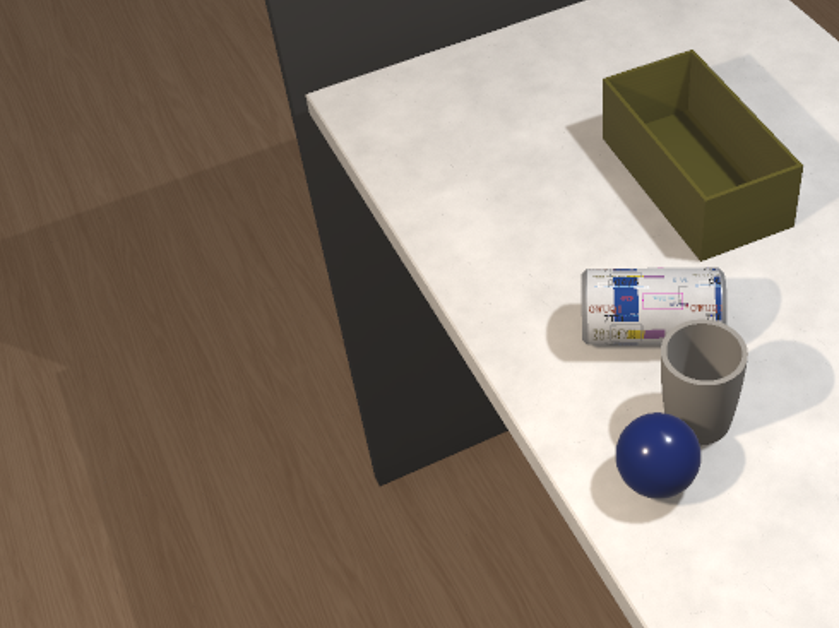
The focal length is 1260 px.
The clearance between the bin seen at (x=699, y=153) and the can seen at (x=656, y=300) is 5cm.
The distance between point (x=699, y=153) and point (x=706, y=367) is 31cm.
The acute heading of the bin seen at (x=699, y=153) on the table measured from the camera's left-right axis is 69°.
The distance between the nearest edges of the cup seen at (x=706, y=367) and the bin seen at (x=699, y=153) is 15cm.
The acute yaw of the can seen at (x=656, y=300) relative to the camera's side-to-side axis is 5°.
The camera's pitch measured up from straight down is 43°.
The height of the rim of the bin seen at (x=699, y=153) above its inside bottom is 7cm.
